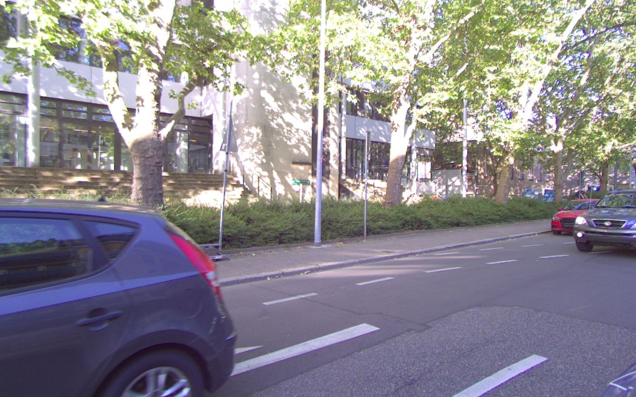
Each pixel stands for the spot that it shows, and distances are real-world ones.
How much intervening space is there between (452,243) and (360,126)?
20086 millimetres

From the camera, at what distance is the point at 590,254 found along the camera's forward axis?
995 cm

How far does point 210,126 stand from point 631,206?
763 inches

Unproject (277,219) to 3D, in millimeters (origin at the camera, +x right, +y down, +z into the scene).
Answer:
(-1114, 547, 10675)

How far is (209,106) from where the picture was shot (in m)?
21.1

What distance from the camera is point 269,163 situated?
19.3 meters

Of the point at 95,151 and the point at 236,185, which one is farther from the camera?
the point at 95,151

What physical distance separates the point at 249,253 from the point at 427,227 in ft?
26.0

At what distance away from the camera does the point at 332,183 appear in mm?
22180

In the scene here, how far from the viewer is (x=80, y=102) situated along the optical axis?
59.6 ft

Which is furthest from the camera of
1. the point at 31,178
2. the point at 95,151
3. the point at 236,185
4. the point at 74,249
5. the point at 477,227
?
the point at 95,151

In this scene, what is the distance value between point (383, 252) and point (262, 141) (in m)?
10.9

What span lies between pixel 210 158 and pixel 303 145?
19.4 ft

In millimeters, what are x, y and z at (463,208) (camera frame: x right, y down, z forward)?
(6361, 434, 17189)

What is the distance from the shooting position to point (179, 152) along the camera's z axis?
2221 cm

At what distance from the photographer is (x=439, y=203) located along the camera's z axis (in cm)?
1736

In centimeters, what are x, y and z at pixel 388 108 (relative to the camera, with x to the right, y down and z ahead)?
(247, -302, 1354)

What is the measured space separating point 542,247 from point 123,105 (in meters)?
11.6

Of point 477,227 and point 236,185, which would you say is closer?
point 477,227

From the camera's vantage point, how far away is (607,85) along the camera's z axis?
2764cm

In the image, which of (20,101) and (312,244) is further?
(20,101)

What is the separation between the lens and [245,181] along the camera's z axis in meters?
19.0

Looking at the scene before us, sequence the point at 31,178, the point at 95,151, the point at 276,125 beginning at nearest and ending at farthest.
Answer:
the point at 31,178, the point at 276,125, the point at 95,151
